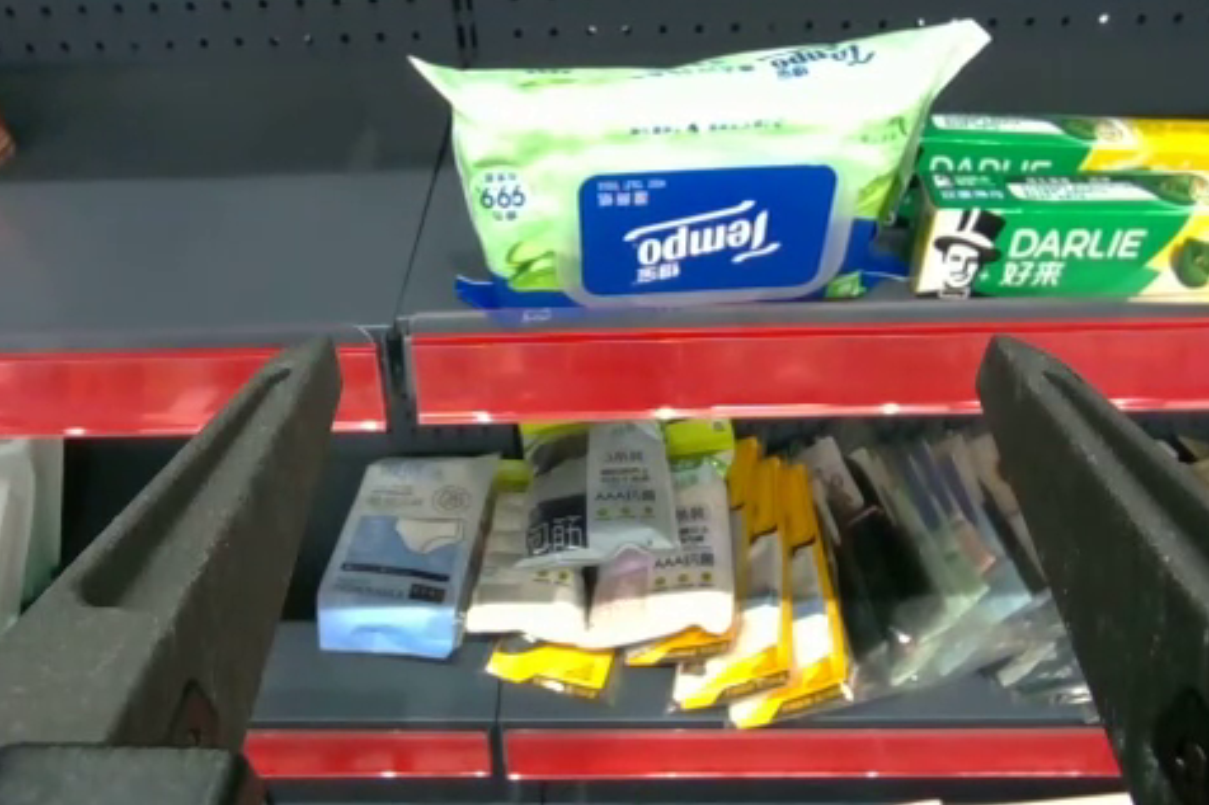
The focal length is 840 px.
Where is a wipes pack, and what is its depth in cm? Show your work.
Location: (681, 186)
Edge pixels: (701, 61), (719, 301)
Size in the image = √((719 - 701)² + (301 - 61)²) = 241 px
True size ≈ 9.1 cm
Distance = focal length × true size / size in the image = 840 × 9.1 / 241 = 31.7 cm
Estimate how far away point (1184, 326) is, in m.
0.35
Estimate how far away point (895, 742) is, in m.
0.67
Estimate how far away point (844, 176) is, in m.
0.30
